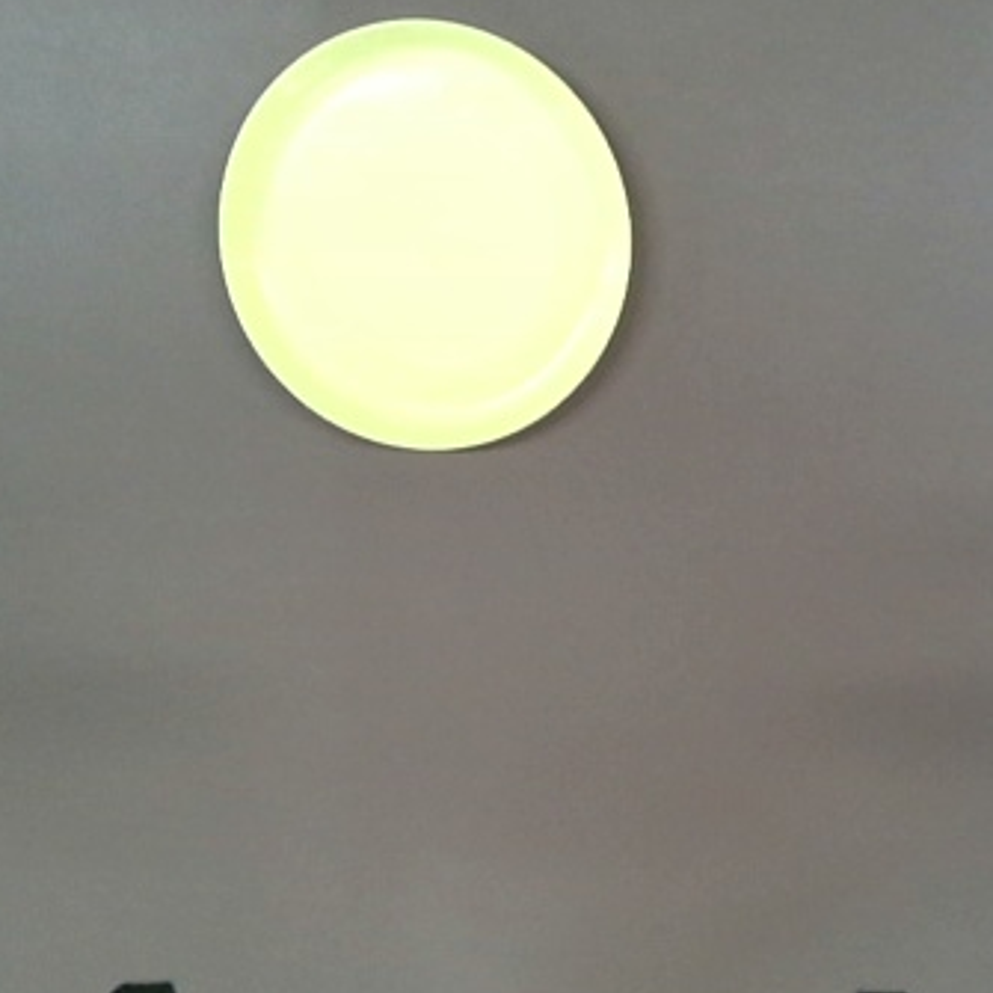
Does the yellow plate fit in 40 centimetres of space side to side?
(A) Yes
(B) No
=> A
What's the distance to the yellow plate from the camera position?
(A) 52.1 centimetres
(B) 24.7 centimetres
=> A
